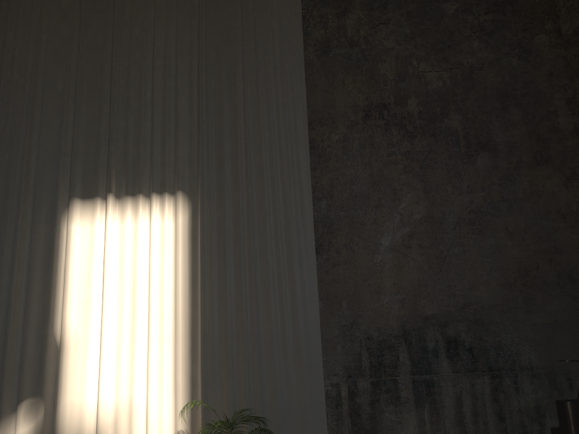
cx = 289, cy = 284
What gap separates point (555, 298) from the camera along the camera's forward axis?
6679 millimetres

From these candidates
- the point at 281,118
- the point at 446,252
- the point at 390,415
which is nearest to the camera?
the point at 390,415

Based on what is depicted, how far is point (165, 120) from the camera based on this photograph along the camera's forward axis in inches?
297

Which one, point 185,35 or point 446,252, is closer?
point 446,252

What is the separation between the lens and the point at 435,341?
21.9 feet

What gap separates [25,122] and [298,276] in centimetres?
499

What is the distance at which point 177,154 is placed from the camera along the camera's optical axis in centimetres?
738

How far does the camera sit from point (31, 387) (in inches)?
266

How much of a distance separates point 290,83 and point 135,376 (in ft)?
15.9

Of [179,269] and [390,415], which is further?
[179,269]

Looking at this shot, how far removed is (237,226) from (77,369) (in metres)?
2.94

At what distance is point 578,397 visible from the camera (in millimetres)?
4056

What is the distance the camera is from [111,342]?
6.85 m

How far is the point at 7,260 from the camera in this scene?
7.22 m

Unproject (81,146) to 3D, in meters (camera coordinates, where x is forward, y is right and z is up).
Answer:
(7.54, -3.15, 2.09)

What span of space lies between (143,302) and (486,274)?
477 centimetres

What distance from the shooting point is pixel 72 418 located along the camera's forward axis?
663 cm

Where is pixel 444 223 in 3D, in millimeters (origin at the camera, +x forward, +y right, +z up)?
(7031, 2188, 859)

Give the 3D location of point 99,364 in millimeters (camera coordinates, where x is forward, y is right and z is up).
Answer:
(6723, -2566, -1084)

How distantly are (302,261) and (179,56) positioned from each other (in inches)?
152

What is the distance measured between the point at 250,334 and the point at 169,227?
198cm

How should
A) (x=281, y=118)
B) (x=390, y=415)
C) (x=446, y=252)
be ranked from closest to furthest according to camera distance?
1. (x=390, y=415)
2. (x=446, y=252)
3. (x=281, y=118)

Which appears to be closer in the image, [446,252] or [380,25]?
[446,252]
